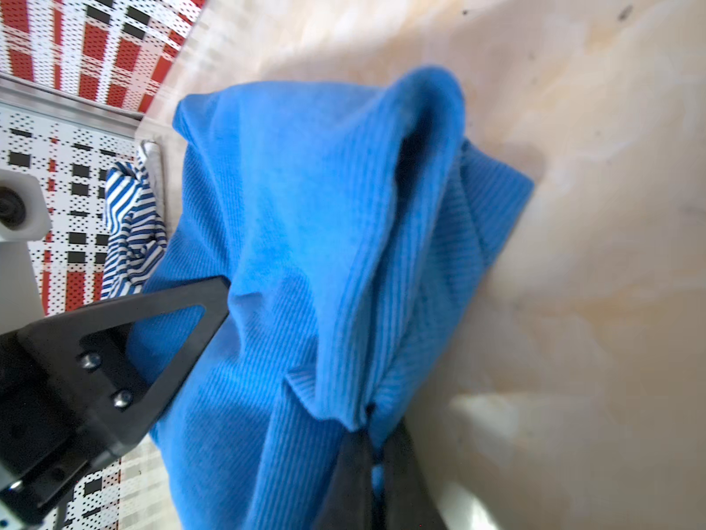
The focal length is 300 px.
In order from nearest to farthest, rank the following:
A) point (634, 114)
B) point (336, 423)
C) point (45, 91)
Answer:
point (634, 114) → point (336, 423) → point (45, 91)

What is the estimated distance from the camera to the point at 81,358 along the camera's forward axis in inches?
5.69

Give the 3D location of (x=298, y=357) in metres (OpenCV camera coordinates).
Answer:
(-0.018, 0.029, 0.103)

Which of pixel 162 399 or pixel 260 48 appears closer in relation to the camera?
pixel 162 399

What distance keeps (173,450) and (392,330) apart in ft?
0.383

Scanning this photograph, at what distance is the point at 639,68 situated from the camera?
0.059 meters

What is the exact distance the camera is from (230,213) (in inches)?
5.77

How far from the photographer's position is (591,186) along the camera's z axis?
0.065 meters

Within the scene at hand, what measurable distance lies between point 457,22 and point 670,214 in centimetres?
7.9

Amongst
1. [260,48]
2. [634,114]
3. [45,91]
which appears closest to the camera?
[634,114]

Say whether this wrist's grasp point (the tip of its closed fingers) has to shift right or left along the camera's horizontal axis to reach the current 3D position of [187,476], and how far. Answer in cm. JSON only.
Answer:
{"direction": "left", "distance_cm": 6.9}

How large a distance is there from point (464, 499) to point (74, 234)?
2.301 feet

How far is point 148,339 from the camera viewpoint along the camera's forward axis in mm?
158

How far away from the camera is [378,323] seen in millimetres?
78

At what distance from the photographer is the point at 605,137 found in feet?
0.205

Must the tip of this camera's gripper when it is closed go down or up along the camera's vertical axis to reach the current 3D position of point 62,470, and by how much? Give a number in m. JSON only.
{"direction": "down", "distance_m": 0.033}

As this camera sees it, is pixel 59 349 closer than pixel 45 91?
Yes

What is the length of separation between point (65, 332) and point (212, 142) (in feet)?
0.330

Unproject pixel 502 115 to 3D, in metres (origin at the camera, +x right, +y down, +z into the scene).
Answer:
(0.043, -0.040, 0.080)

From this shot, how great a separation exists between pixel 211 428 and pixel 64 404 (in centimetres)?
7.2

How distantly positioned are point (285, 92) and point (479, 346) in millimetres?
103

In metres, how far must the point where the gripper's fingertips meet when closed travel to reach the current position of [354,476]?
0.030

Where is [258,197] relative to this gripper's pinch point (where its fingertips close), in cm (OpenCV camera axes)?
(-4.2, -7.2, 1.9)

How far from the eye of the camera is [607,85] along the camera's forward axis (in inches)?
2.46

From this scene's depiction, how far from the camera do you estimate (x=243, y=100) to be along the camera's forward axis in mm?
126

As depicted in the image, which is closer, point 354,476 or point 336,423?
point 354,476

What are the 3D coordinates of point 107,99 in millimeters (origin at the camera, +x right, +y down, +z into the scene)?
(-420, -267, 542)
